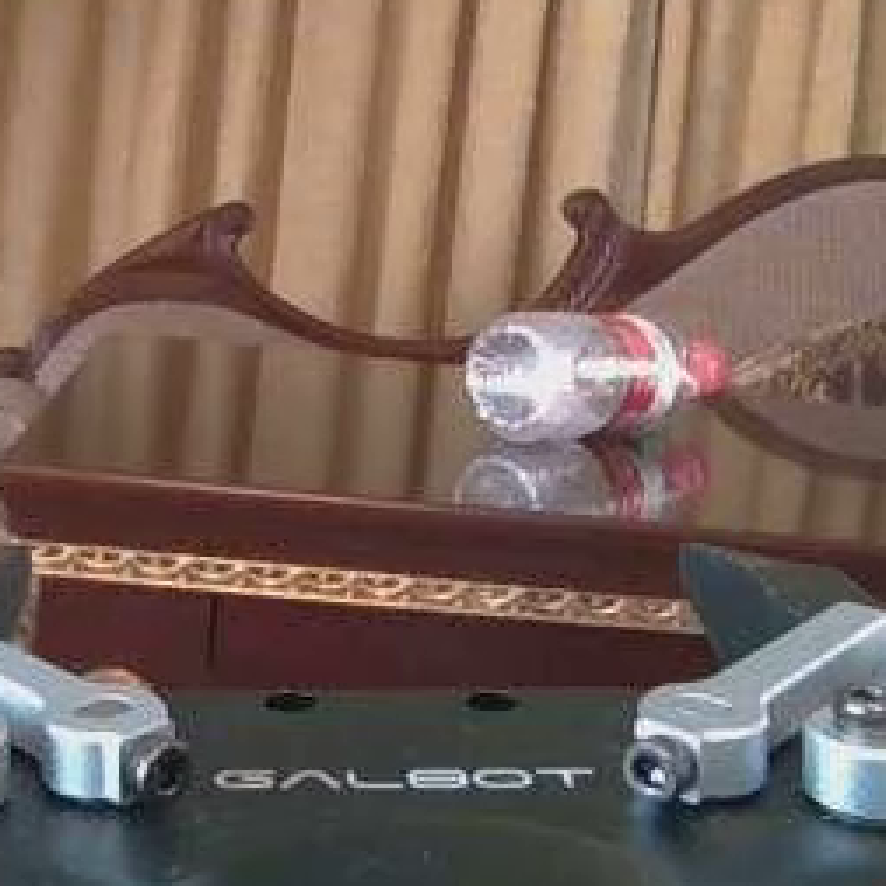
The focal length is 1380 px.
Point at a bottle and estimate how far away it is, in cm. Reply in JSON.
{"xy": [544, 372], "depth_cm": 66.4}
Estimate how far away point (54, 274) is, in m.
2.619
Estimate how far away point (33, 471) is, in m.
0.519
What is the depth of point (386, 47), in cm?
264.2
